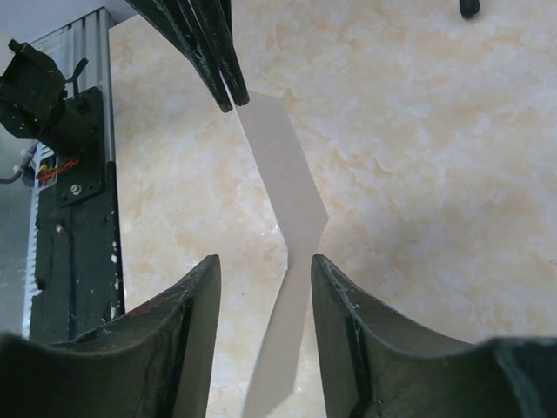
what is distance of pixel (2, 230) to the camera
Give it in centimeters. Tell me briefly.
Its depth is about 50.5cm.
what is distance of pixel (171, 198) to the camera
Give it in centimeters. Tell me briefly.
Its depth is about 44.9cm.
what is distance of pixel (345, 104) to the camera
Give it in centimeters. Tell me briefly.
Its depth is about 43.1cm.
